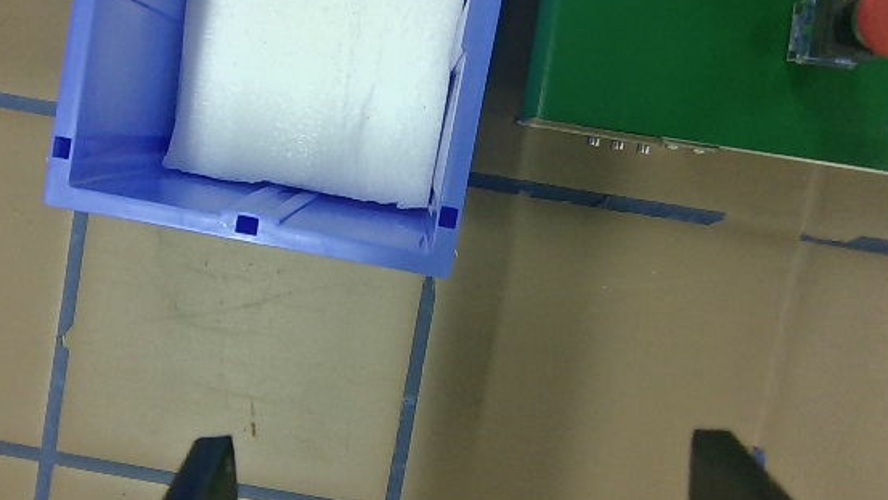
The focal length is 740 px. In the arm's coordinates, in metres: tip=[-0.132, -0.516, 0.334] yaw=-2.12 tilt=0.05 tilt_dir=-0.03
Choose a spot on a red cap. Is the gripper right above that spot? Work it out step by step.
Red cap: pixel (882, 10)
Where the gripper would land: (435, 278)
Gap right in the picture ≈ 0.207 m
Gap up in the picture ≈ 0.124 m
Picture right, in the arm's axes = (cos(yaw), sin(yaw)) = (cos(-2.12), sin(-2.12)) = (-0.522, -0.853)
Picture up, in the arm's axes = (-sin(yaw), cos(yaw)) = (0.853, -0.522)
Move = gap right × picture right + gap up × picture up = 0.207 × (-0.522, -0.853) + 0.124 × (0.853, -0.522) = (-0.002, -0.241) m
New position = tip + move = (-0.132, -0.516) + (-0.002, -0.241) = (-0.134, -0.757) m
Distance to move = √((-0.002)² + (-0.241)²) = 0.241 m
Lined up (within 0.02 m)? 0.241 ≥ 0.02, so no
